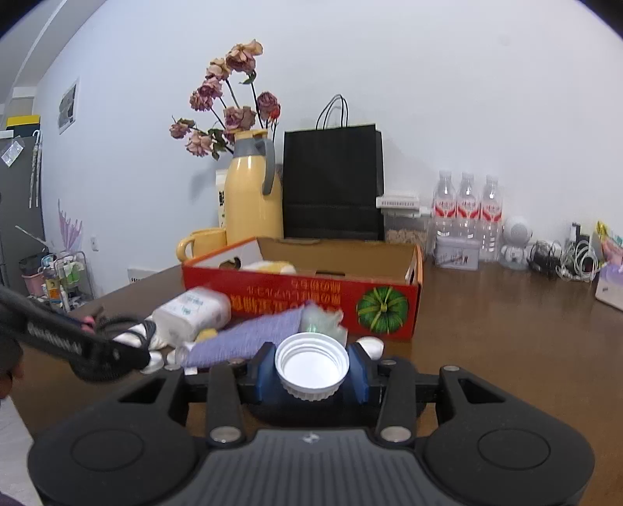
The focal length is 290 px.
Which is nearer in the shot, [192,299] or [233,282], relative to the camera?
[192,299]

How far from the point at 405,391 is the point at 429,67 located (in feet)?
2.760

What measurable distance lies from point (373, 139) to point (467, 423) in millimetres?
661

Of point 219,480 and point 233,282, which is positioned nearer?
point 219,480

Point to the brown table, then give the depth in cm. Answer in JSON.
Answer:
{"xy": [506, 331], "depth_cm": 32.1}

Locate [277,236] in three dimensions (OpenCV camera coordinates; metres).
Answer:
(-0.082, -0.104, 0.668)

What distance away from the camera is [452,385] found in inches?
2.99

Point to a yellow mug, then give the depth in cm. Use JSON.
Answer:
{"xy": [200, 243], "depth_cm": 65.7}

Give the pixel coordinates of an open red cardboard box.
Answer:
(303, 299)

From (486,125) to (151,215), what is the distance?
127.6cm

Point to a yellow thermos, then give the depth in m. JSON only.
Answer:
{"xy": [252, 202], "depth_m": 0.616}

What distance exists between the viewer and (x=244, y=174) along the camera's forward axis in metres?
0.604

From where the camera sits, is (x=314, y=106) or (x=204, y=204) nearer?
(x=314, y=106)

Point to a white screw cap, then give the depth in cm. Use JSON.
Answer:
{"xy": [311, 360], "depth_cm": 13.3}

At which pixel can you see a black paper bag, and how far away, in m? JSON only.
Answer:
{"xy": [331, 183], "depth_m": 0.683}

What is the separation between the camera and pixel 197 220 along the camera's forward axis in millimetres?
1010

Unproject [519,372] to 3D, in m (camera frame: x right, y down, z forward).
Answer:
(0.218, 0.096, 0.235)

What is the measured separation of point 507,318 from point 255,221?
0.530 meters

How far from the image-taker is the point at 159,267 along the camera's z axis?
1166 millimetres

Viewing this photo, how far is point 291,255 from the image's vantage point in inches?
22.98

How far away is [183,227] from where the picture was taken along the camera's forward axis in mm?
1046

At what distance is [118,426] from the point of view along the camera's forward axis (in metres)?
0.050

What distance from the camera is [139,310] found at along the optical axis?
417 millimetres
